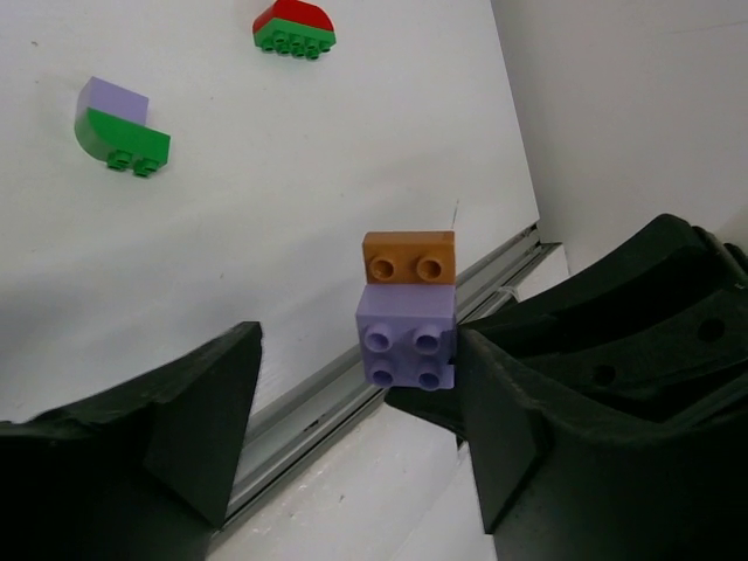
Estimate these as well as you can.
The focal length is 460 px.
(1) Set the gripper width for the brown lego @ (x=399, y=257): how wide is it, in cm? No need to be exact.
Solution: Roughly 2 cm.
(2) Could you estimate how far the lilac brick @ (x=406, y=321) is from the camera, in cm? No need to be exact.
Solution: Roughly 15 cm.
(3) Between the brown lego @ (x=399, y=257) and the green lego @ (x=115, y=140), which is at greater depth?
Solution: The green lego.
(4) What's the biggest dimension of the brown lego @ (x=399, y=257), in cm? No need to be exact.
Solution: Roughly 3 cm.
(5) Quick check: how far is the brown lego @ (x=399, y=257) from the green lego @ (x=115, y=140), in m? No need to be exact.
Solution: Roughly 0.21 m.
